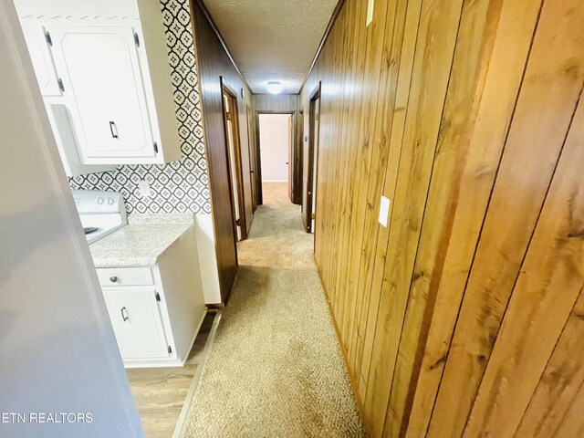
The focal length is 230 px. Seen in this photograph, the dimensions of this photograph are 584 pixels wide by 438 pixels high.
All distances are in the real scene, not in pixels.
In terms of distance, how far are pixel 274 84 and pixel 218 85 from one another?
1982 millimetres

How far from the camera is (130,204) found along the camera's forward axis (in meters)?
1.79

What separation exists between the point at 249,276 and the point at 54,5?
7.96ft

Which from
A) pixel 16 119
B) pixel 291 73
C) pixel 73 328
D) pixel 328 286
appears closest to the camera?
pixel 16 119

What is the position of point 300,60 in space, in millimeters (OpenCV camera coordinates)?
(103, -1889, 2736)

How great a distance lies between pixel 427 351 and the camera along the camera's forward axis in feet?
2.43

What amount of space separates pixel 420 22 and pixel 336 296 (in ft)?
5.59

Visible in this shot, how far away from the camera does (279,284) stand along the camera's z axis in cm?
251

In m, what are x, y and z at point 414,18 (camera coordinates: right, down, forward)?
(0.40, -0.65, 0.75)

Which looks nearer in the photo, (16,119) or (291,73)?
(16,119)

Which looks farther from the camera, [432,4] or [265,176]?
[265,176]

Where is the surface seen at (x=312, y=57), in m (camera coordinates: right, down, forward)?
(0.23, -1.85, 2.62)

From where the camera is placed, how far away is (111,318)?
143 centimetres

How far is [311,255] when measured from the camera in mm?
3094

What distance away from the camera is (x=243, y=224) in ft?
11.5

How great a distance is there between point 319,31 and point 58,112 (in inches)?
79.3

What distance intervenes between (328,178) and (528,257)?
1.71 m

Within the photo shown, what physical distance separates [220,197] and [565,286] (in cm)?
205

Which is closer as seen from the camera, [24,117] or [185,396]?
[24,117]

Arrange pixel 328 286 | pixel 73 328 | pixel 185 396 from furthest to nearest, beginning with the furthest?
pixel 328 286 → pixel 185 396 → pixel 73 328

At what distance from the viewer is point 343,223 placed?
1.65 meters

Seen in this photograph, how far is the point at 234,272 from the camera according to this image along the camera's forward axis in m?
2.60

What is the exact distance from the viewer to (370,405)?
3.77ft
